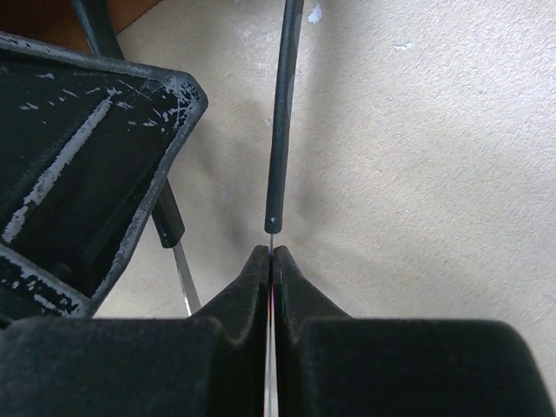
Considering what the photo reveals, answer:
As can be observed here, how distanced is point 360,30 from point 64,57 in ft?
0.350

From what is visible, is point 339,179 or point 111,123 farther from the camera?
point 339,179

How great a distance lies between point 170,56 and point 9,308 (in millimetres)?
131

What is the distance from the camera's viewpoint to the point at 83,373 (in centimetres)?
3.1

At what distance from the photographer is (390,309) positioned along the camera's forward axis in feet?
0.551

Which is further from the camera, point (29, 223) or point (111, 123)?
point (111, 123)

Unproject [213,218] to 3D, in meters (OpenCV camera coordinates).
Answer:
(-0.031, 0.005, 0.179)

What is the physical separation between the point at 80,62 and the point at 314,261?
0.119 metres

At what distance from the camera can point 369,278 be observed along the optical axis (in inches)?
6.58

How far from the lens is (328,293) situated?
0.569 feet

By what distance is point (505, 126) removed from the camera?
0.466 ft

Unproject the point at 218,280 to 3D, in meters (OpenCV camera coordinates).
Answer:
(-0.029, 0.036, 0.185)

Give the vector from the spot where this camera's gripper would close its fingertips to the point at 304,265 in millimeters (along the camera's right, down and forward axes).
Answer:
(15, 8, 24)

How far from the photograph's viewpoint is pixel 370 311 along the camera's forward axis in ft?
0.559

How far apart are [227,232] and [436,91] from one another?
108 mm

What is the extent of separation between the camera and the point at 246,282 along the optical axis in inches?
4.04

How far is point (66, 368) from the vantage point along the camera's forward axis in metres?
0.031

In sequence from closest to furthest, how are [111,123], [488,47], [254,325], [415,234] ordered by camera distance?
[254,325] → [111,123] → [488,47] → [415,234]

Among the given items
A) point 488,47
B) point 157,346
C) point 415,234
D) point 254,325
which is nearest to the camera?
point 157,346

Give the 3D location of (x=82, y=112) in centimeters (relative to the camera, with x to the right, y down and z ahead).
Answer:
(-4.9, -2.4, 9.4)

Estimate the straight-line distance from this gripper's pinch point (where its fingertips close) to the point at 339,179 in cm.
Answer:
4.3

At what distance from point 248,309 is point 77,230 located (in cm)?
4.4

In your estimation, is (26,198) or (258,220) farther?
(258,220)

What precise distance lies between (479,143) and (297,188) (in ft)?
0.245

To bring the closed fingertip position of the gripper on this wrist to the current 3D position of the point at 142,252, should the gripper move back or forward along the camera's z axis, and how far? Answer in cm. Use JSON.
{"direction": "forward", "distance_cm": 4.3}

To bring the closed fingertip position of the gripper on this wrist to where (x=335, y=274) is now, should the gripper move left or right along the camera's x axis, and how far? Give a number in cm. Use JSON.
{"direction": "right", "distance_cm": 2.9}

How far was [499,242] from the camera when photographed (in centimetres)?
15.1
